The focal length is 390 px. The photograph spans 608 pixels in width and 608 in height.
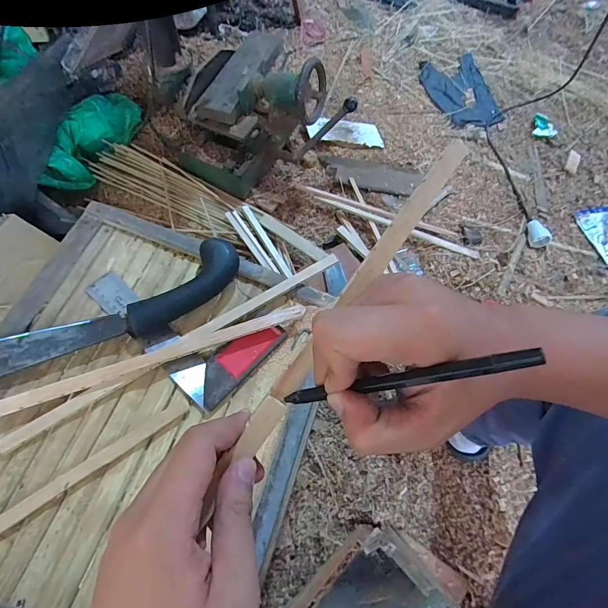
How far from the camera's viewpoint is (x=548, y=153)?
1106mm

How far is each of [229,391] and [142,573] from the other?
253 mm

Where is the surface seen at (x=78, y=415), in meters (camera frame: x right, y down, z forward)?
(-0.221, 0.109, 0.380)

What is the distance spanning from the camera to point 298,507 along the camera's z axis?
2.250 feet

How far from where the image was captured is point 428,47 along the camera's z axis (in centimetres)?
130.2

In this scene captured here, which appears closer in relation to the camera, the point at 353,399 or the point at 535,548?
the point at 353,399

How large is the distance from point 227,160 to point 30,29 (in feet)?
1.705

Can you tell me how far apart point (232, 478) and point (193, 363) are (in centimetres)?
22.2

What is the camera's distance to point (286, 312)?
44.1 centimetres

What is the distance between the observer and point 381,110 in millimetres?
1154

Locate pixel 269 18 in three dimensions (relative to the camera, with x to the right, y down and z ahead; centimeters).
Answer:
(-10.7, -88.6, 120.2)

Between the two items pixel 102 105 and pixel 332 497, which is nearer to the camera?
pixel 332 497

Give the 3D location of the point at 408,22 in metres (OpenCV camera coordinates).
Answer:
(0.368, -0.986, 1.359)

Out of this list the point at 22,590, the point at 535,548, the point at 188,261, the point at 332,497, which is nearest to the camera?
the point at 22,590

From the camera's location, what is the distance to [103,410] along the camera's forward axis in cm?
38.7

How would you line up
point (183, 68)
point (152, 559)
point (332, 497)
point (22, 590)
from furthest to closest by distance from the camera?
point (183, 68), point (332, 497), point (22, 590), point (152, 559)

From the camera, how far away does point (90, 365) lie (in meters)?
0.402

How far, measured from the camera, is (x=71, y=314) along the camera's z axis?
42.4cm

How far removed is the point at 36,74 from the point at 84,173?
0.197 meters

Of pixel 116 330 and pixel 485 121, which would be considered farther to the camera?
pixel 485 121

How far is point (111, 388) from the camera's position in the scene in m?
0.388

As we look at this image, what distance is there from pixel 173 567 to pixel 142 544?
17 millimetres

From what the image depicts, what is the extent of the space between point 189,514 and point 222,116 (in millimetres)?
790
